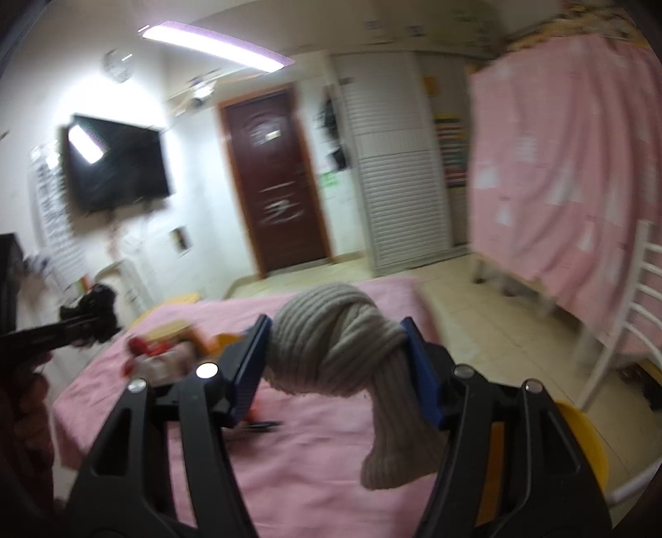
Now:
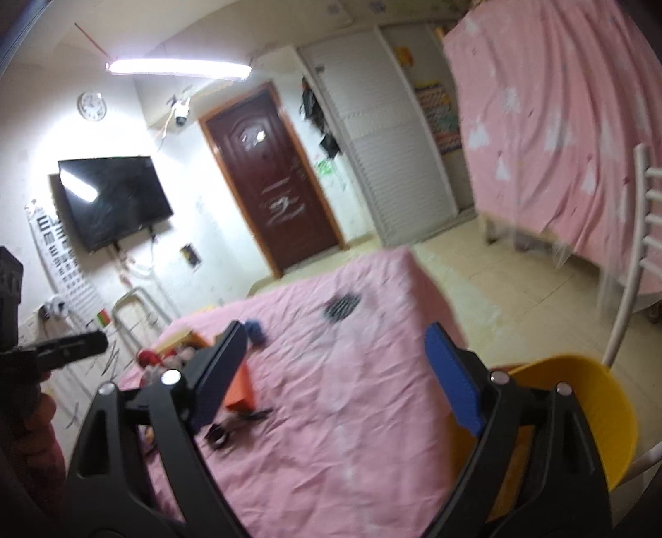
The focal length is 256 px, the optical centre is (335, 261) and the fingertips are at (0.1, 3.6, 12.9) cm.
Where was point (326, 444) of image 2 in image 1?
[338, 462]
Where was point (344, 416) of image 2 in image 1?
[355, 437]
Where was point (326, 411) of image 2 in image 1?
[338, 430]
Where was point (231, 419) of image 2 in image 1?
[238, 427]
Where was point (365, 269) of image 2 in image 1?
[375, 292]
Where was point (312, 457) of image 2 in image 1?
[324, 474]
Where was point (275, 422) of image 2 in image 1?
[282, 436]
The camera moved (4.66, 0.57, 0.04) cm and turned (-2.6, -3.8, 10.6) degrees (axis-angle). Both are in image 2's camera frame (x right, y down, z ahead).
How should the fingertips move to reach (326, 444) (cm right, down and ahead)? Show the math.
Same point in image 1: (338, 462)
Lens distortion: too large to triangulate
Estimated depth ≈ 15.1 cm
Right of the camera ≈ -0.6 cm
Down from the camera ≈ 13.4 cm
Offset = (right, down, depth) - fingertips = (-0.6, 13.4, 15.1) - (0.1, 3.6, 12.9) = (-0.7, 9.8, 2.2) cm
Would closing now pinch that exact spot? no
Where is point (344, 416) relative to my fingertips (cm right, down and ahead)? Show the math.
Same point in image 1: (355, 437)
Lens distortion: too large to triangulate
Estimated depth ≈ 16.9 cm
Right of the camera ≈ 0.7 cm
Down from the camera ≈ 11.9 cm
Offset = (right, down, depth) - fingertips = (0.7, 11.9, 16.9) - (0.1, 3.6, 12.9) = (0.6, 8.3, 4.0) cm
Would closing now pinch that exact spot? no
